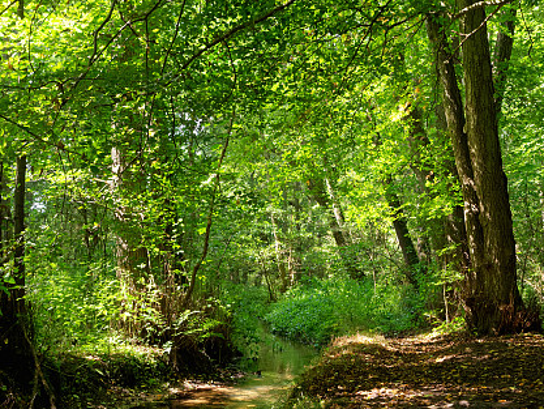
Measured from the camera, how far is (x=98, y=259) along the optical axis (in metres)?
11.8

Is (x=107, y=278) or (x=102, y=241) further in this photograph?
(x=102, y=241)

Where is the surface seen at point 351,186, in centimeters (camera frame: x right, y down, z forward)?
(209, -47, 1451)

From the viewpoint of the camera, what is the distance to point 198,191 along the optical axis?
8277mm

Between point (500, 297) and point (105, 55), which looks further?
point (500, 297)

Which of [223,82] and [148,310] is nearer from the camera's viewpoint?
[223,82]

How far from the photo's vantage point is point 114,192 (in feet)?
29.0

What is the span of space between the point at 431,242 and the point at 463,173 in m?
2.82

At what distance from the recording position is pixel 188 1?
6.29 metres

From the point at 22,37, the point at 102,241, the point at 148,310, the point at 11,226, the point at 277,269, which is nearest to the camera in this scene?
the point at 22,37

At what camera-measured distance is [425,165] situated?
34.7 feet

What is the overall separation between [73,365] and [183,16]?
575cm

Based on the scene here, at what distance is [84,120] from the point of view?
5.30 metres

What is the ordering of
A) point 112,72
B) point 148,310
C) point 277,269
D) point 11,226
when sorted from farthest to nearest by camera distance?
point 277,269 → point 148,310 → point 11,226 → point 112,72

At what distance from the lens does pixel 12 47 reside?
7.26 metres

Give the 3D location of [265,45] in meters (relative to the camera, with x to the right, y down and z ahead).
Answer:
(-0.05, -1.59, 5.71)

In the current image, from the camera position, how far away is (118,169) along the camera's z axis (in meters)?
9.98

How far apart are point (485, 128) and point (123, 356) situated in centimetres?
717

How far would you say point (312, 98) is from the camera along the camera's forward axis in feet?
23.0

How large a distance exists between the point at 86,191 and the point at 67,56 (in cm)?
215

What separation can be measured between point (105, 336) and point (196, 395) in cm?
189

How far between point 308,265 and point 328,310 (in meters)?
13.7

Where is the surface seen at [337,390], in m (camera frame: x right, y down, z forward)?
(0.78, 2.21, 6.54)
